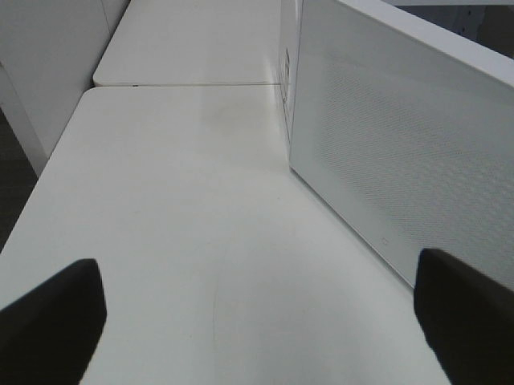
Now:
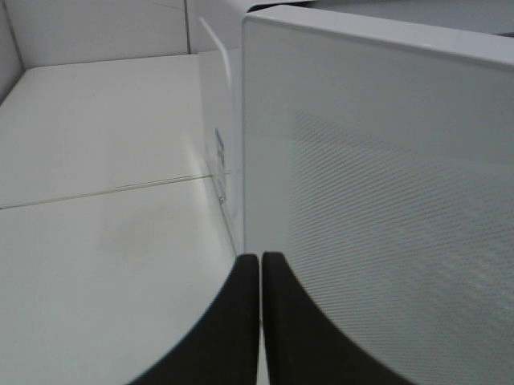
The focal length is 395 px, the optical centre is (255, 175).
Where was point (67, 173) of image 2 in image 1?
[177, 69]
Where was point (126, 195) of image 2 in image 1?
[218, 90]
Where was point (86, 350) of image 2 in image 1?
[192, 175]
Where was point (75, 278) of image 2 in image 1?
[185, 137]
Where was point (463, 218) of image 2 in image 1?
[398, 109]
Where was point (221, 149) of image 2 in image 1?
[287, 63]
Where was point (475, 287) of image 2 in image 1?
[400, 147]
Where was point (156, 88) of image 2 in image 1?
[247, 4]
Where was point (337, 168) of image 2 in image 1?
[346, 78]
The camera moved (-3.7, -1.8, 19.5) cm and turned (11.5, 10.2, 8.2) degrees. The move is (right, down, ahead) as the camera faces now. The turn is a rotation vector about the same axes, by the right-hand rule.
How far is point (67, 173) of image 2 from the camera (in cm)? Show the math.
In image 1: (177, 69)
Lens distortion: small
Corrected for the turn = (177, 69) rotated by (-11.5, -10.2, -8.2) degrees = (95, 165)
Shift in x = 95 - 67 = 28 px
Pixels from centre = 95 - 255 = -160 px
Depth = (focal length * move right - pixels from centre * move ahead) / shift = (395 * (-3.7) - (-160) * 19.5) / 28 = (-1461.5 - (-3120)) / 28 = 1658.5 / 28 = 59.2 cm
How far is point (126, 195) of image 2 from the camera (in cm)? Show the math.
In image 1: (218, 90)
Lens distortion: small
Corrected for the turn = (218, 90) rotated by (-11.5, -10.2, -8.2) degrees = (140, 180)
Shift in y = 180 - 195 = -15 px
Pixels from centre = 180 - 175 = 5 px
Depth = (focal length * move down - pixels from centre * move ahead) / shift = (395 * (-1.8) - 5 * 19.5) / (-15) = (-711 - 97.5) / (-15) = -808.5 / (-15) = 53.9 cm
